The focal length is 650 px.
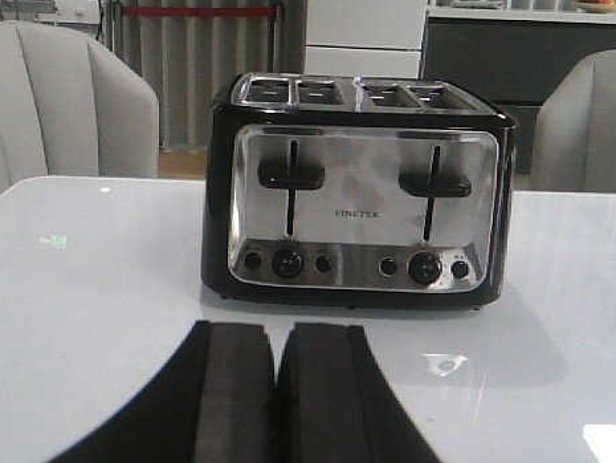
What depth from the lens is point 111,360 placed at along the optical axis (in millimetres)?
481

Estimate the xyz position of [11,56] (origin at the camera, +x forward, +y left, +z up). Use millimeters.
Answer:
(1424, 661, 389)

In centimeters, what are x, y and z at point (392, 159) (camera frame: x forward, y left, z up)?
(52.7, -6.8, 5.8)

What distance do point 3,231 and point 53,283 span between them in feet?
0.53

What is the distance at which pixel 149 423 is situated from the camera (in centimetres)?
8.4

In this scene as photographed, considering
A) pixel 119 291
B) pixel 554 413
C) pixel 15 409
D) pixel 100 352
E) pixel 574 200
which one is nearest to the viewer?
pixel 15 409

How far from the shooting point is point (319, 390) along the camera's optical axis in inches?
3.75

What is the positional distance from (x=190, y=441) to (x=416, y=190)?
45.4 cm

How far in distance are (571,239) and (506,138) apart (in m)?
0.31

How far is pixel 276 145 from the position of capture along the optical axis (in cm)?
52.0

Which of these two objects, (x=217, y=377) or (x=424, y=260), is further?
(x=424, y=260)

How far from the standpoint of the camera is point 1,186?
4.650ft

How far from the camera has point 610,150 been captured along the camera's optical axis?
1.79 m

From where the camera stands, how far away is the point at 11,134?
143.6 cm

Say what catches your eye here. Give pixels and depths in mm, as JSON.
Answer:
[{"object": "toaster", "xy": [358, 206], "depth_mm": 540}]

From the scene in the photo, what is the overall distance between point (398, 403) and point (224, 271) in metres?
0.47

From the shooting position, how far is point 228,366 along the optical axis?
0.332 feet

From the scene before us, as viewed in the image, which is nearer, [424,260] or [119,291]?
[424,260]
